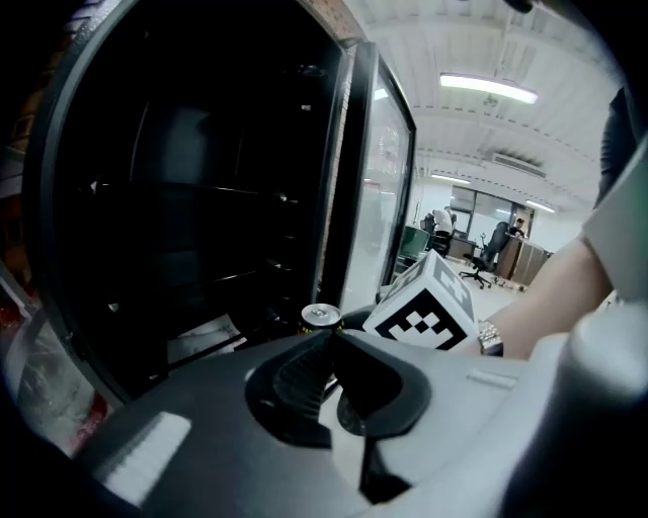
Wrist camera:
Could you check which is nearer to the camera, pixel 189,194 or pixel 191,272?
pixel 189,194
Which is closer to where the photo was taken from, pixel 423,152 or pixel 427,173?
pixel 423,152
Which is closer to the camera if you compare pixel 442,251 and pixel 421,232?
pixel 421,232
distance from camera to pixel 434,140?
257 cm
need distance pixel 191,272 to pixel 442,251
414 cm
